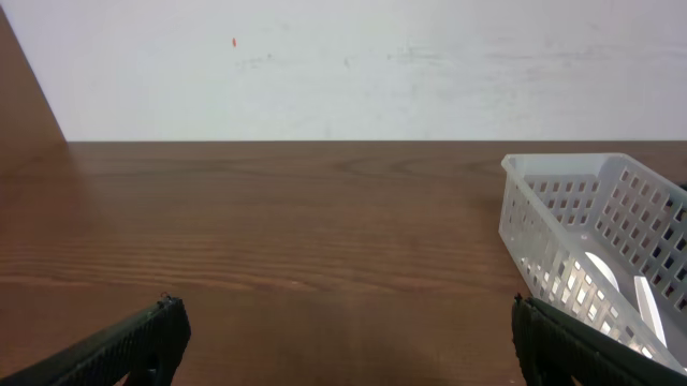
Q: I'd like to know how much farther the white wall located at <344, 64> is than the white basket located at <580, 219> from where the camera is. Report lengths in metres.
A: 0.174 m
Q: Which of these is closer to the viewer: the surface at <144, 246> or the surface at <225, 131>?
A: the surface at <144, 246>
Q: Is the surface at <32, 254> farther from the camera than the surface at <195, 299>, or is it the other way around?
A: the surface at <32, 254>
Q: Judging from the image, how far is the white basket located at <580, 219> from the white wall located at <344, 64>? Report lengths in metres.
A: 0.389 m
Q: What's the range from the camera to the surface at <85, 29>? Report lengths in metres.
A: 0.552 m
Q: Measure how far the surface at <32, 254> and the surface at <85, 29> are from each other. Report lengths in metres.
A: 0.382 m
